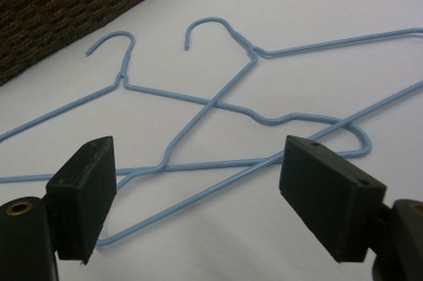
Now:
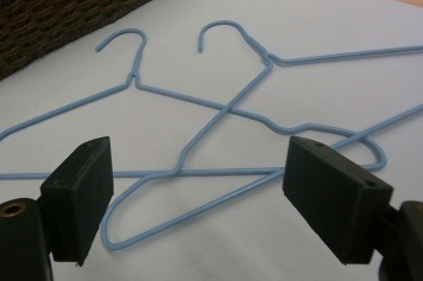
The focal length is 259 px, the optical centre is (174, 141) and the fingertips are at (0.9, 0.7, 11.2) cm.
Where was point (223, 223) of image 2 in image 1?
[210, 215]
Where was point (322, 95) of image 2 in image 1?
[307, 84]
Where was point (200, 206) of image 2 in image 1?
[185, 200]
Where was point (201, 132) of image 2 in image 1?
[186, 128]
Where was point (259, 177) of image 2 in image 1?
[243, 168]
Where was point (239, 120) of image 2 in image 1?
[224, 113]
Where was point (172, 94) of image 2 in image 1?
[159, 92]
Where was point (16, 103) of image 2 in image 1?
[10, 110]
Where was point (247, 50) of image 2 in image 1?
[233, 45]
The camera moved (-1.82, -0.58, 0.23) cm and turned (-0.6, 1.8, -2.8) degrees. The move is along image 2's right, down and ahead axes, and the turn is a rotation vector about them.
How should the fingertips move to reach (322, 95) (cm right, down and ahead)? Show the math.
In image 1: (307, 84)
Lens distortion: small
Corrected for the turn = (307, 84) rotated by (0.6, -1.8, 2.8) degrees = (300, 88)
Parallax in x = 300 - 322 = -22 px
Pixels from centre = 300 - 174 = 126 px
Depth = (focal length * move right - pixels from centre * move ahead) / parallax = (259 * (-1.82) - 126 * 0.23) / (-22) = (-471.38 - 28.98) / (-22) = -500.36 / (-22) = 22.7 cm
Right of the camera = (x - centre x) * depth / focal length = (322 - 174) * 22.7 / 259 = 13.0 cm
Down from the camera = (y - centre y) * depth / focal length = (95 - 141) * 22.7 / 259 = -4.0 cm
Offset = (right, down, depth) - fingertips = (13.0, -4.0, 22.7) - (0.9, 0.7, 11.2) = (12.1, -4.7, 11.5) cm
If I closed now, would that point be between the fingertips? no
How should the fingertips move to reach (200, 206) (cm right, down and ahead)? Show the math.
In image 1: (185, 200)
Lens distortion: small
Corrected for the turn = (185, 200) rotated by (0.6, -1.8, 2.8) degrees = (174, 197)
Parallax in x = 174 - 200 = -26 px
Pixels from centre = 174 - 174 = 0 px
Depth = (focal length * move right - pixels from centre * move ahead) / parallax = (259 * (-1.82) - 0 * 0.23) / (-26) = (-471.38 - 0) / (-26) = -471.38 / (-26) = 18.1 cm
Right of the camera = (x - centre x) * depth / focal length = (200 - 174) * 18.1 / 259 = 1.8 cm
Down from the camera = (y - centre y) * depth / focal length = (206 - 141) * 18.1 / 259 = 4.5 cm
Offset = (right, down, depth) - fingertips = (1.8, 4.5, 18.1) - (0.9, 0.7, 11.2) = (0.9, 3.8, 6.9) cm
If I closed now, would that point be between the fingertips? no
